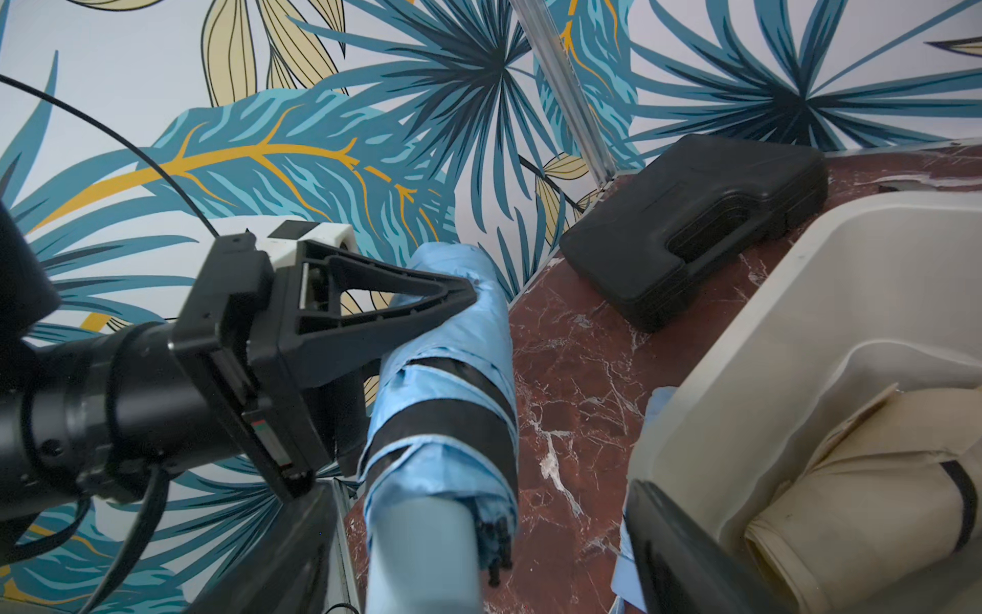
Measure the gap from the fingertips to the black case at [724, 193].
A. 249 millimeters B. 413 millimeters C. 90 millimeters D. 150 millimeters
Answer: B
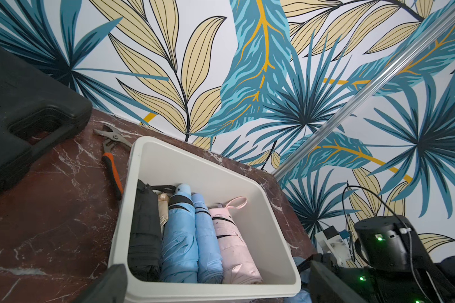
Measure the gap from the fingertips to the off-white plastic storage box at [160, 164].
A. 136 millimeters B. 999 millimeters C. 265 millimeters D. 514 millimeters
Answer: C
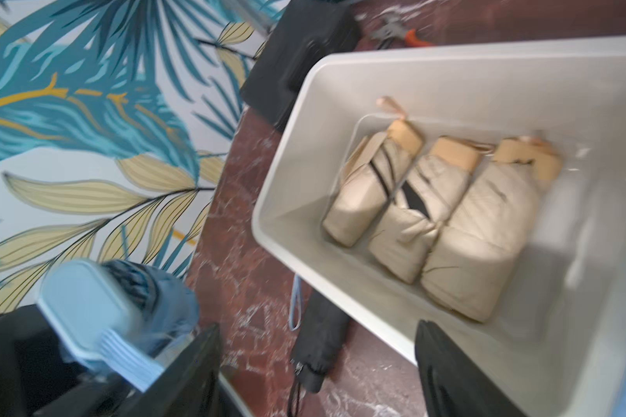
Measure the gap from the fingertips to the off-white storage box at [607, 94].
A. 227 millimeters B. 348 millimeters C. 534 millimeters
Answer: A
